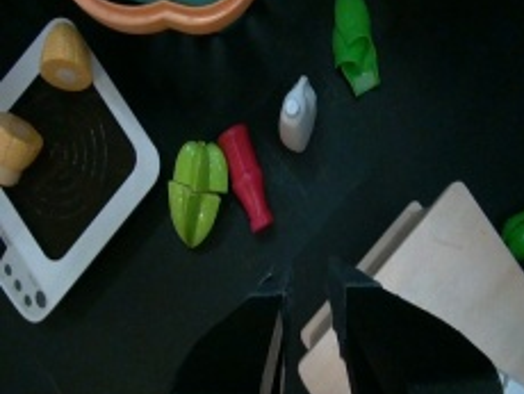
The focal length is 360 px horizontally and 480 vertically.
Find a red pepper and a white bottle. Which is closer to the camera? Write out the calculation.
Red pepper: pixel (247, 176), depth ≈ 33.4 cm
White bottle: pixel (297, 112), depth ≈ 29.3 cm
Depths: 29.3 < 33.4
Answer: white bottle
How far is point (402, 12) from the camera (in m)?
0.360
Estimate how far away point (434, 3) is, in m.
0.359
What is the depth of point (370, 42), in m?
0.343
